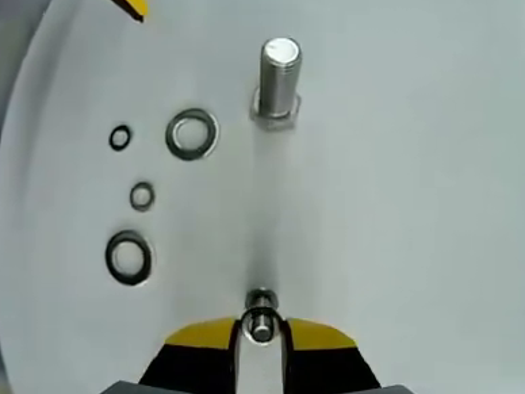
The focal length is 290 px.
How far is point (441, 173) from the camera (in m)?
0.171
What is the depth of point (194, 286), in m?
0.166
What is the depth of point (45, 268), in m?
0.171
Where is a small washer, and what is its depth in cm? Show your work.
Pixel: (199, 114)
Endpoints: (165, 134), (217, 134)
Size in the image = 217 − 165 = 52 px
Actual size ≈ 3.4 cm
Depth = focal length × actual size ÷ size in the image = 290 × 3.4 ÷ 52 = 19.0 cm
